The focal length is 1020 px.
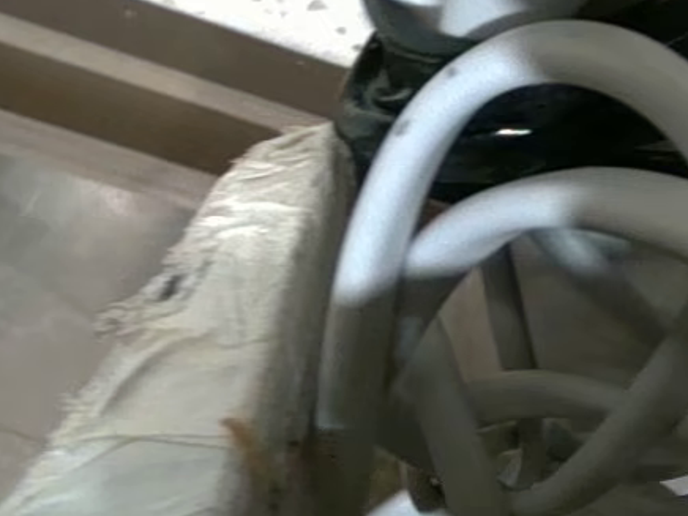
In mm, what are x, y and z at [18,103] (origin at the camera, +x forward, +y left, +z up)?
(598, 175, 86)

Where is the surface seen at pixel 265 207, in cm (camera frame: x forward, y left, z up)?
(10.1, 0.7, 0.5)

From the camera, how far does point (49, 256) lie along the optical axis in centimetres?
118.5

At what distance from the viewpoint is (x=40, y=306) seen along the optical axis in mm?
1218

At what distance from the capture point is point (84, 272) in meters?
1.19

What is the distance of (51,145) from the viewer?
58.3cm

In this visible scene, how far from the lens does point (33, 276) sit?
1.20 metres

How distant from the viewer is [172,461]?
0.252ft

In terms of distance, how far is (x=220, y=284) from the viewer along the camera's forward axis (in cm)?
9.2

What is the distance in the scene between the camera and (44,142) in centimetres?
58.2

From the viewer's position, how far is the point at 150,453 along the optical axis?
7.8 centimetres
